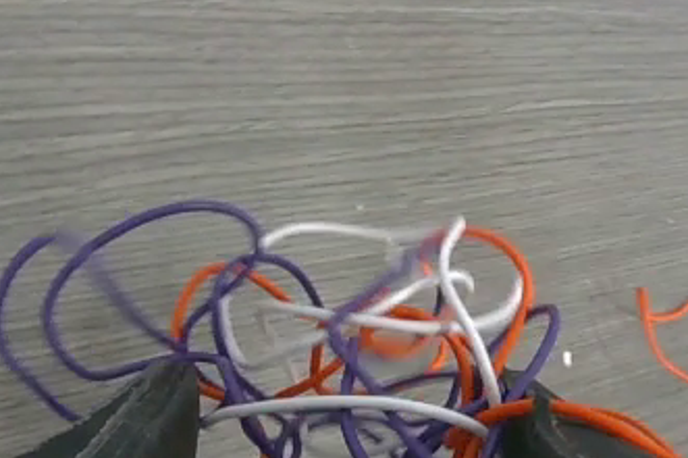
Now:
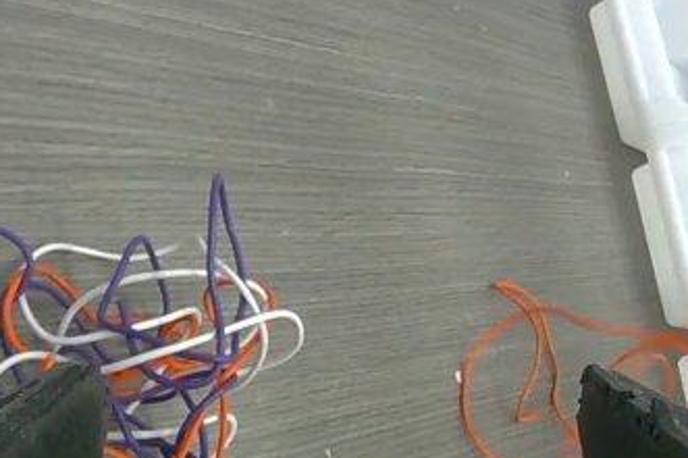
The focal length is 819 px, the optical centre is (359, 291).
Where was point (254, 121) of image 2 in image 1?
[328, 71]
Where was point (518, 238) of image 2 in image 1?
[668, 176]
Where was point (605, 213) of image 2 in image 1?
out of view
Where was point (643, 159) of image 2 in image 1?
out of view
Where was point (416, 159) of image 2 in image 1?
[540, 91]
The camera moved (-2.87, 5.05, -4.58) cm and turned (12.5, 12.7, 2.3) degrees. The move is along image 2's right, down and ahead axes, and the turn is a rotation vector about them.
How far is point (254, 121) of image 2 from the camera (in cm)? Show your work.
Same point in image 1: (328, 71)
Lens distortion: small
Corrected for the turn = (328, 71) rotated by (-12.5, -12.7, -2.3) degrees = (140, 256)
Parallax in y = 256 - 121 = 135 px
Pixels from centre = 256 - 291 = -35 px
Depth = (focal length × move down - pixels from centre × move ahead) / parallax = (819 × 5.05 - (-35) × (-4.58)) / 135 = (4135.95 - 160.3) / 135 = 3975.65 / 135 = 29.4 cm
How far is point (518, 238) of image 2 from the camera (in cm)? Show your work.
Same point in image 1: (668, 176)
Lens distortion: small
Corrected for the turn = (668, 176) rotated by (-12.5, -12.7, -2.3) degrees = (471, 350)
Parallax in y = 350 - 238 = 112 px
Pixels from centre = 350 - 291 = 59 px
Depth = (focal length × move down - pixels from centre × move ahead) / parallax = (819 × 5.05 - 59 × (-4.58)) / 112 = (4135.95 - (-270.22)) / 112 = 4406.17 / 112 = 39.3 cm
